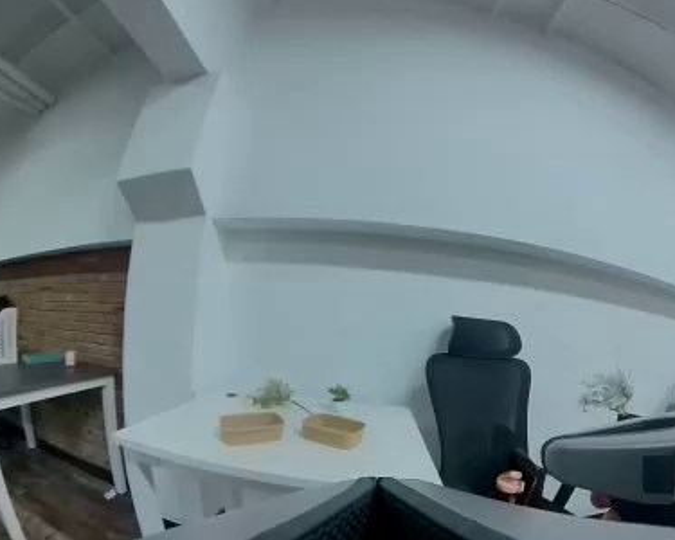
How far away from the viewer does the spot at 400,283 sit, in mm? The spot at 400,283 sits about 1160 millimeters away.
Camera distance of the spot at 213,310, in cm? Somewhere near 116.3 centimeters.
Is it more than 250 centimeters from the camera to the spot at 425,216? no
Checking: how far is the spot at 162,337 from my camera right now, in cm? The depth is 104.8 centimeters.
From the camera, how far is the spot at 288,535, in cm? Its depth is about 4.8 centimeters.
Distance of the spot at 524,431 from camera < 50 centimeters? no
